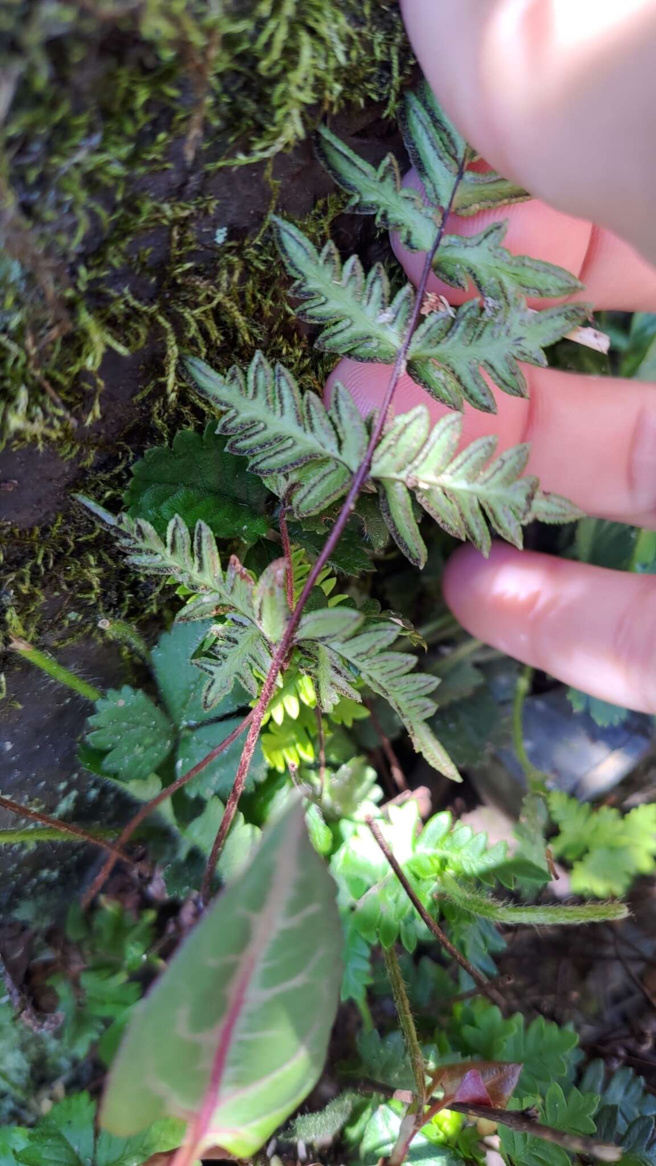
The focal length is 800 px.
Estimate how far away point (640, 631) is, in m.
0.150
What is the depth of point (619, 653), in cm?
15.3
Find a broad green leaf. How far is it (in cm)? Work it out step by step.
Pixel: (197, 488)
Opposite edges: (132, 469), (264, 506)
Apparent size = √((264 - 132)² + (506 - 469)²) = 137 px
Real size ≈ 1.9 cm
Distance = focal length · real size / apparent size = 800 · 1.9 / 137 = 11.1 cm
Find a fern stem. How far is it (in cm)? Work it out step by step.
Pixel: (323, 555)
Opposite edges: (206, 893), (463, 159)
Apparent size = √((463 - 206)² + (893 - 159)²) = 778 px
Real size ≈ 9.4 cm
Distance = focal length · real size / apparent size = 800 · 9.4 / 778 = 9.7 cm
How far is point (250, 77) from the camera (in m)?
0.085
